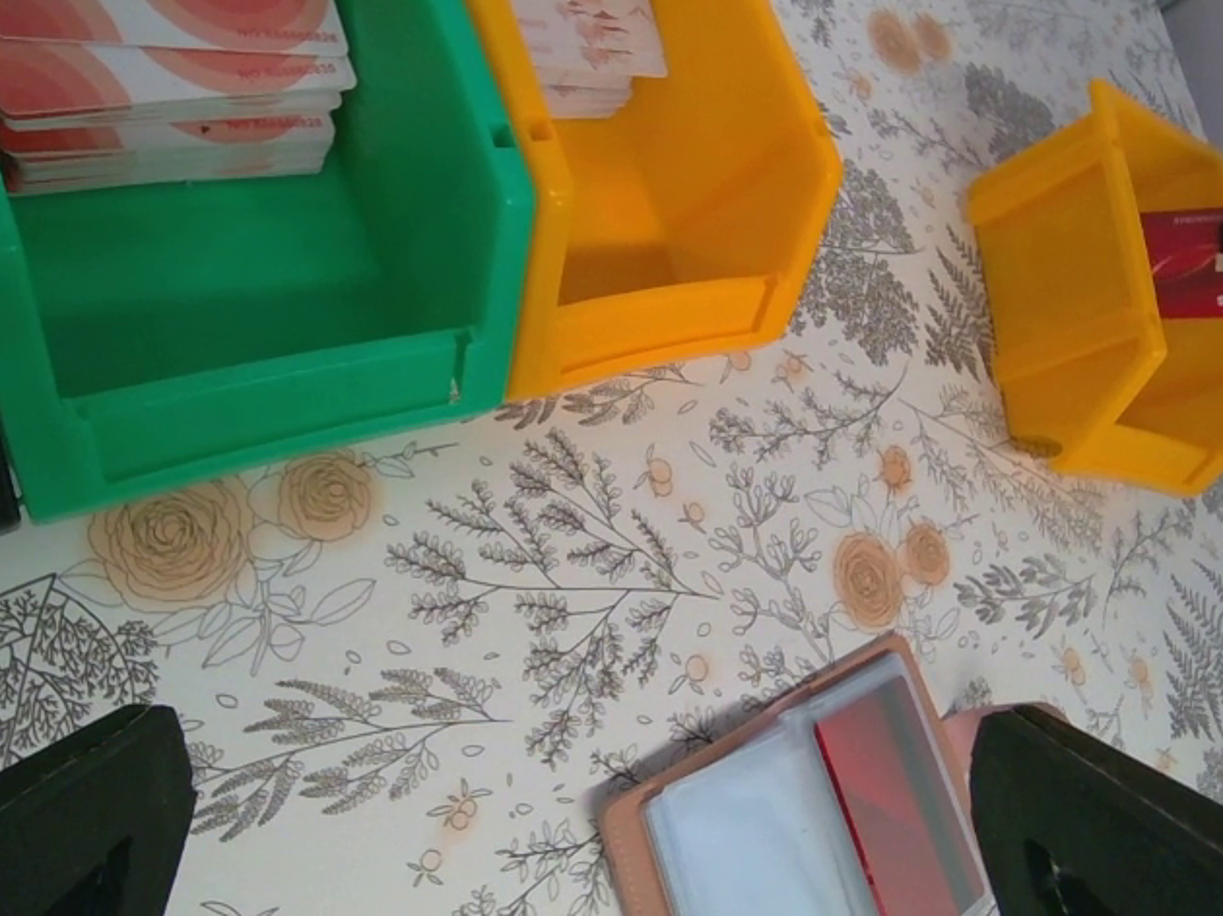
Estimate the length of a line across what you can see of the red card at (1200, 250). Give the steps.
Physical size ~ 5.3 cm
Edges: (1198, 209), (1205, 318)
Apparent size = sqrt((1205 - 1198)**2 + (318 - 209)**2) = 109 px
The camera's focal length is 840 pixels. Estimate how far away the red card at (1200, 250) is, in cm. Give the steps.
Depth = focal length * physical size / apparent size = 840 * 5.3 / 109 = 40.8 cm
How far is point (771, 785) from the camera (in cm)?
27.7
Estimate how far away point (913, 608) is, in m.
0.350
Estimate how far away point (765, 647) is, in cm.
30.7
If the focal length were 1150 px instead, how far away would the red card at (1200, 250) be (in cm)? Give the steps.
Depth = focal length * physical size / apparent size = 1150 * 5.3 / 109 = 55.9 cm
